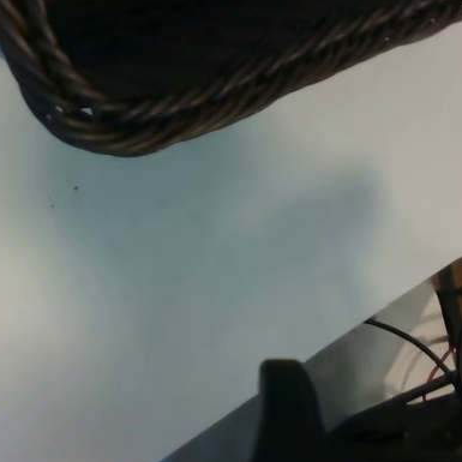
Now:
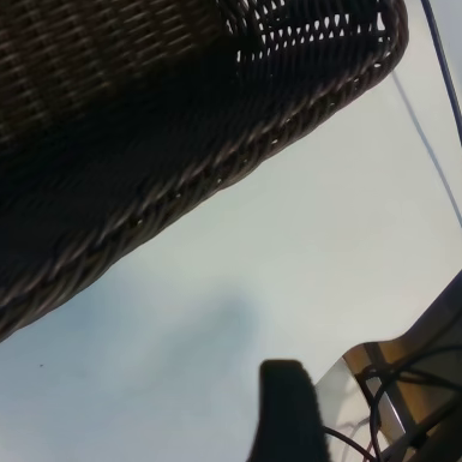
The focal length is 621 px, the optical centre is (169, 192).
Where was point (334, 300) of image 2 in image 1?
[450, 210]
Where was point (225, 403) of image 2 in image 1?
[322, 283]
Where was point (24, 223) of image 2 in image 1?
[182, 48]
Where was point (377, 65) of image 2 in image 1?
out of view
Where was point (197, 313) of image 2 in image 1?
[316, 188]
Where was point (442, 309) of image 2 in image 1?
out of view
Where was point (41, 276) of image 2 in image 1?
[209, 93]
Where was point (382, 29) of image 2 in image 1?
out of view
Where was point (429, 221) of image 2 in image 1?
out of view
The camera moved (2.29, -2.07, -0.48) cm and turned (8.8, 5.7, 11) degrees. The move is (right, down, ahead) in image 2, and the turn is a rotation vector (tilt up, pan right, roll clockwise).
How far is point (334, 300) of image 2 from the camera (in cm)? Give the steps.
In image 1: (450, 210)
Lens distortion: small
Without the rotation = (450, 210) rotated by (-8.8, -5.7, -11) degrees = (388, 256)
Shift in x = 388 - 334 = 54 px
Pixels from centre = 388 - 169 = 219 px
Depth = (focal length * move right - pixels from centre * move ahead) / shift = (621 * 2.29 - 219 * (-0.48)) / 54 = (1422.09 - (-105.12)) / 54 = 1527.21 / 54 = 28.3 cm
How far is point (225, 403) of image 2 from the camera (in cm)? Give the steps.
In image 1: (322, 283)
Lens distortion: small
Without the rotation = (322, 283) rotated by (-8.8, -5.7, -11) degrees = (286, 354)
Shift in x = 286 - 225 = 61 px
Pixels from centre = 286 - 169 = 117 px
Depth = (focal length * move right - pixels from centre * move ahead) / shift = (621 * 2.29 - 117 * (-0.48)) / 61 = (1422.09 - (-56.16)) / 61 = 1478.25 / 61 = 24.2 cm
